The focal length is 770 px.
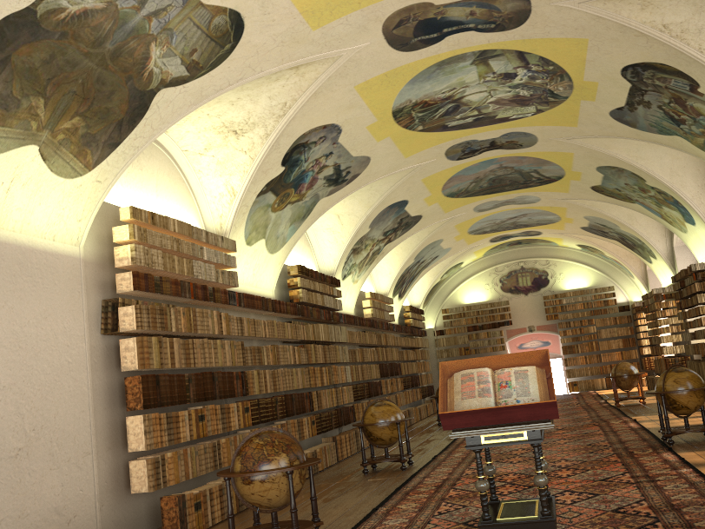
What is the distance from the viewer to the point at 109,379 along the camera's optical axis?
445 inches

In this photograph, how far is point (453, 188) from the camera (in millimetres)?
23864

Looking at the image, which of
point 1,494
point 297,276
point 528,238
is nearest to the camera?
point 1,494

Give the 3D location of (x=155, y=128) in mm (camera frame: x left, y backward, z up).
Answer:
(2898, -11382, 1998)

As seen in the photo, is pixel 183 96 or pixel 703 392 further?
pixel 703 392

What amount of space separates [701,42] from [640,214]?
51.9ft

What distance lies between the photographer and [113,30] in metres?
9.31

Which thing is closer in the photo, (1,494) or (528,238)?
(1,494)

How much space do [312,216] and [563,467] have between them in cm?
875

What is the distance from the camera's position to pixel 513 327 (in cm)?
3865

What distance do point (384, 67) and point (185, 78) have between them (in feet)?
13.7

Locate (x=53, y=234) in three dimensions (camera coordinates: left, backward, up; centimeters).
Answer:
(397, -1029, 40)

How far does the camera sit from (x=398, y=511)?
422 inches

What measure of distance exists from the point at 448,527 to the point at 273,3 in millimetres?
7251

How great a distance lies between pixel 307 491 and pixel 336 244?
9.73m

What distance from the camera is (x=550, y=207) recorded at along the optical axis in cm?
2869

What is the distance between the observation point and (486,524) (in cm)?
828

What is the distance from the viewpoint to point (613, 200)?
25.1m

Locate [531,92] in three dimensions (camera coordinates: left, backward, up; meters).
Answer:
(-3.81, -16.24, 3.65)

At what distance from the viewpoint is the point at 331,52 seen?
495 inches

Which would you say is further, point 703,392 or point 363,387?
point 363,387

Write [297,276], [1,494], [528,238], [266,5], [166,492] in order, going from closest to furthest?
1. [1,494]
2. [266,5]
3. [166,492]
4. [297,276]
5. [528,238]

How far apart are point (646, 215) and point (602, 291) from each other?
12823mm
